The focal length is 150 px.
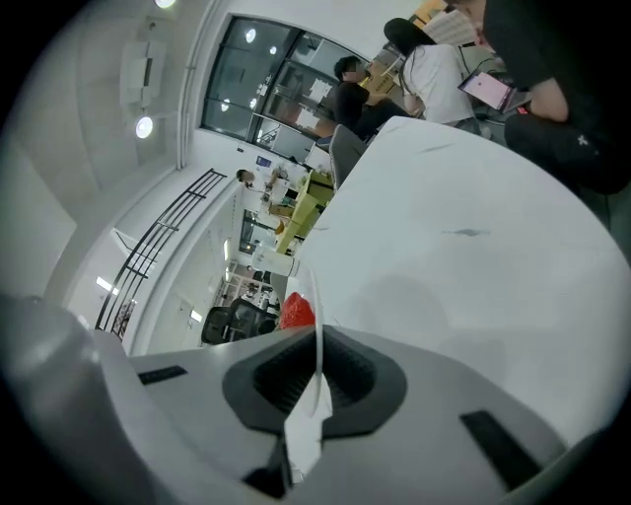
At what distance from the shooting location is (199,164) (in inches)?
152.66

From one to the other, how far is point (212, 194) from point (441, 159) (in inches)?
188.25

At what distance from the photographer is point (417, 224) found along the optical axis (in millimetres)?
167

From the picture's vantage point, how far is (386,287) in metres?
0.183

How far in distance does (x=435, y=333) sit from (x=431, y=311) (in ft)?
0.072

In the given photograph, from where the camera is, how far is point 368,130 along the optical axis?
4.009 ft

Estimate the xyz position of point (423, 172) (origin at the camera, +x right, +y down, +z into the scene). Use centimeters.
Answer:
(15.1, -11.7, 17.5)

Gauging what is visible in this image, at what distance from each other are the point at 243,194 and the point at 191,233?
9.391 ft

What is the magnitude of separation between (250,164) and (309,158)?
6.168 ft

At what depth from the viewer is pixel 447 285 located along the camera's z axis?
4.48 inches

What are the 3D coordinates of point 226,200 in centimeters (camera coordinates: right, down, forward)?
(-257.0, -143.4, 362.8)

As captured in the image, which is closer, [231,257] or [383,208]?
[383,208]

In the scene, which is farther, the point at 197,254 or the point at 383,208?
the point at 197,254

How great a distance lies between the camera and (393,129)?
26.9 centimetres

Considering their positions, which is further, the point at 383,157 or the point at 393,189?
the point at 383,157

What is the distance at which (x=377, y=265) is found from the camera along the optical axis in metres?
0.212

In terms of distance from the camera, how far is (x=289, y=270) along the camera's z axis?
0.588 m

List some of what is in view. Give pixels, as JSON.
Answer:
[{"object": "strawberry", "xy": [296, 311]}]
